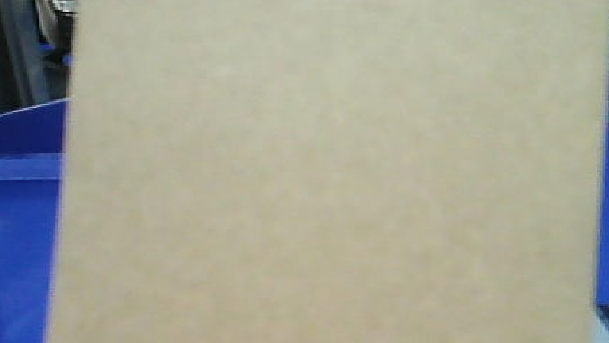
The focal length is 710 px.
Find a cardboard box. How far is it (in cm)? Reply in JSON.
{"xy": [321, 288], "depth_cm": 7.5}
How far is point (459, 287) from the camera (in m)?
0.075
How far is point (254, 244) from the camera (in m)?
0.075
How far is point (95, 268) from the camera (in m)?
0.077
